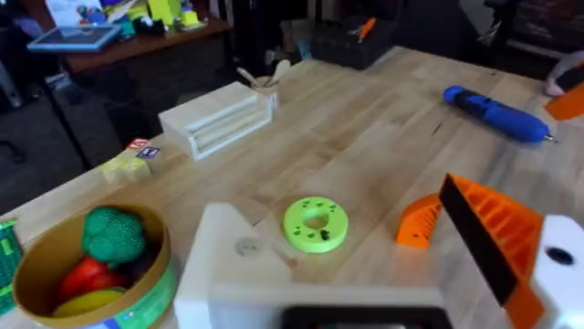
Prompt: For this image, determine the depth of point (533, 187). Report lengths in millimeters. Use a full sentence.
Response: The camera is separated from point (533, 187) by 518 mm.

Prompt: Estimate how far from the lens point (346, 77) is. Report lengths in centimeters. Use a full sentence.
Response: The range from the camera to point (346, 77) is 82.6 cm.

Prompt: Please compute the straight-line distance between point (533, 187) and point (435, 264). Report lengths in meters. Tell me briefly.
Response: Straight-line distance, point (533, 187) to point (435, 264): 0.238 m.

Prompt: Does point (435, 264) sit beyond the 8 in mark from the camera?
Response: yes

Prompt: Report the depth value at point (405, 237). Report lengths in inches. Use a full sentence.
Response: From the viewpoint of this photo, point (405, 237) is 17.1 in away.

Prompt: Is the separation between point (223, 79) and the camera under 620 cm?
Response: yes

